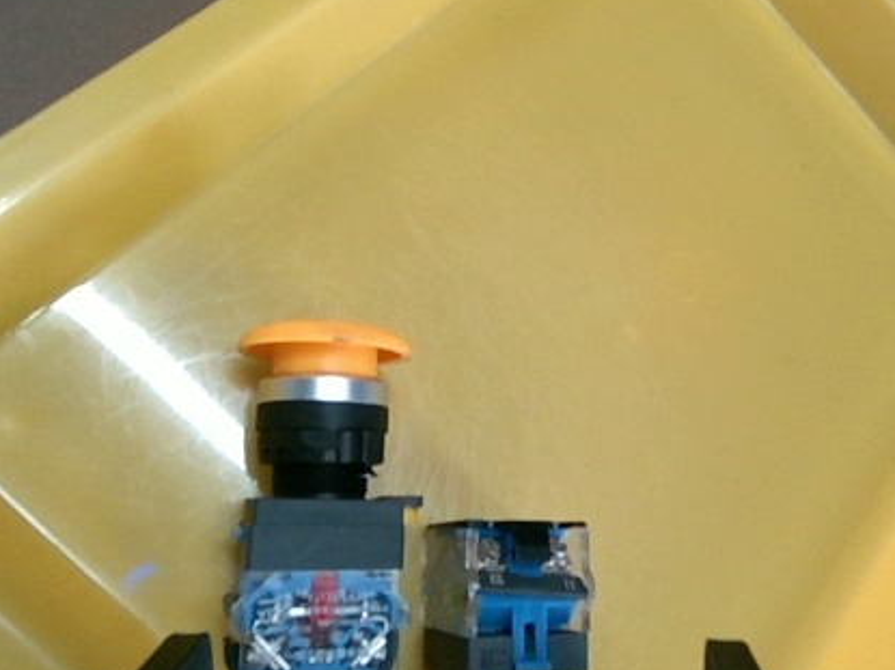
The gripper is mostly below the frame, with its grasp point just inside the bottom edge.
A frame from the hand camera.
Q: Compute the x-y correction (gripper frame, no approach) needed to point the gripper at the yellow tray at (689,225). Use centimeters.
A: 7cm to the right, then 9cm up.
